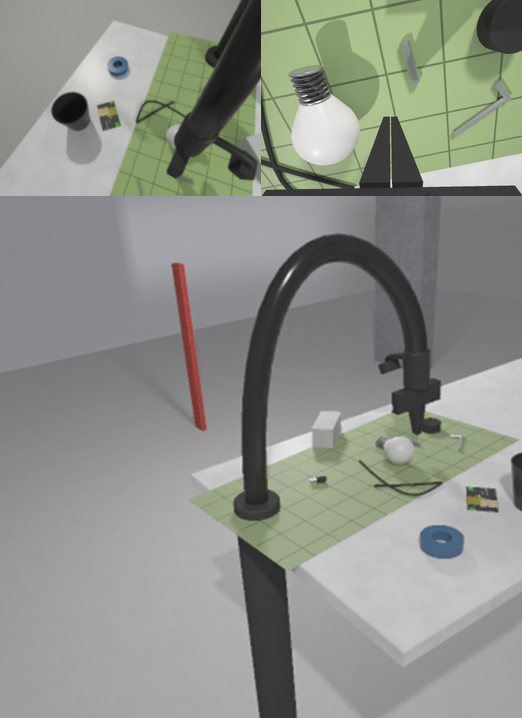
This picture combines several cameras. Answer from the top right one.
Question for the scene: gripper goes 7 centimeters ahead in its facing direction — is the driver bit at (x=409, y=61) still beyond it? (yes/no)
no
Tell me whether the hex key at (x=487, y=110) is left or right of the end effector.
right
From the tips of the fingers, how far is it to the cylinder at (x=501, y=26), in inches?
4.7 inches
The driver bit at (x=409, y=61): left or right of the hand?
right
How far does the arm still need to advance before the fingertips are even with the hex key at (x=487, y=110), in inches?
1.9 inches
